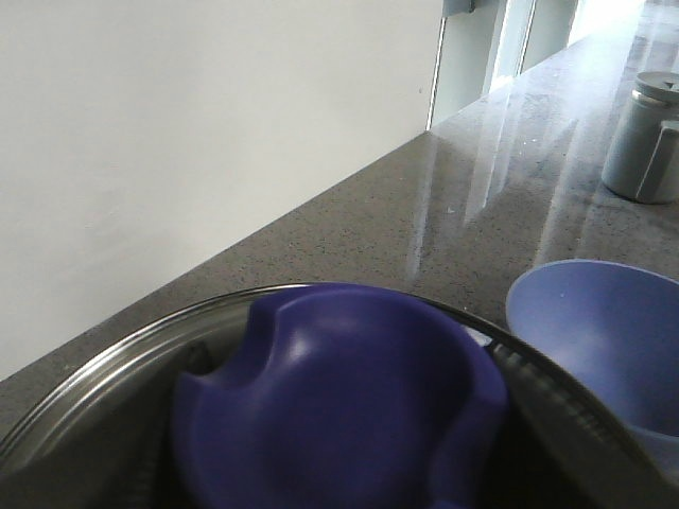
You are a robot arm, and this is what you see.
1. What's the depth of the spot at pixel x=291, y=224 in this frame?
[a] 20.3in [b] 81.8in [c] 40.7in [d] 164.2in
a
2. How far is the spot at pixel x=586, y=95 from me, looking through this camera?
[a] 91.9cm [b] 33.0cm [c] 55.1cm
a
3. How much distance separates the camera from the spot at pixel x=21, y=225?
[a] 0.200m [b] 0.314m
b
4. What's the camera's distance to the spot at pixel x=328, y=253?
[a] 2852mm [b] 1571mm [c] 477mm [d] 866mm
c
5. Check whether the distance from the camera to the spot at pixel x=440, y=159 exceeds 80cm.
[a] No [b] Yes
a
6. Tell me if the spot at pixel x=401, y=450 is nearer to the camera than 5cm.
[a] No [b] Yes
a
